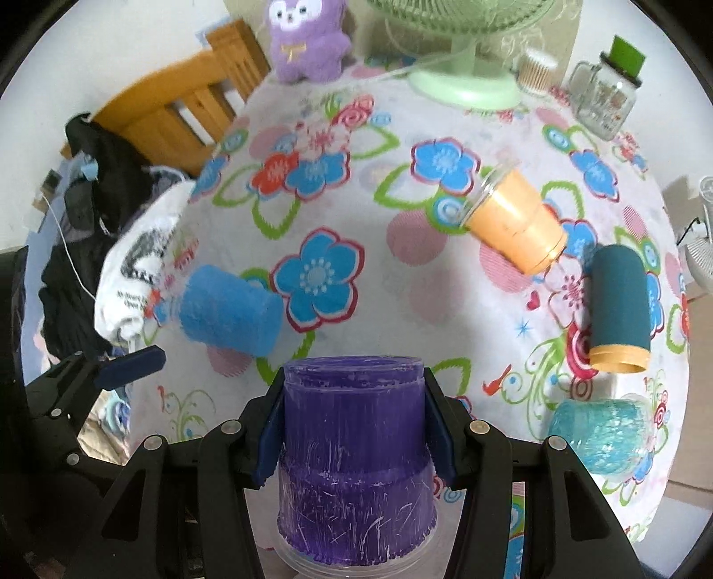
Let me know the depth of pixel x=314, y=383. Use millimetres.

82

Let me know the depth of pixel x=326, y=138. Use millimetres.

287

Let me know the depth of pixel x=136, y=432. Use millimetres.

234

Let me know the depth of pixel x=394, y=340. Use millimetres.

217

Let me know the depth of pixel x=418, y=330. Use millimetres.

216

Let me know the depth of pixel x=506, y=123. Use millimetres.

255

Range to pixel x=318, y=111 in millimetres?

306

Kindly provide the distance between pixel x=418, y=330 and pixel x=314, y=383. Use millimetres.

148

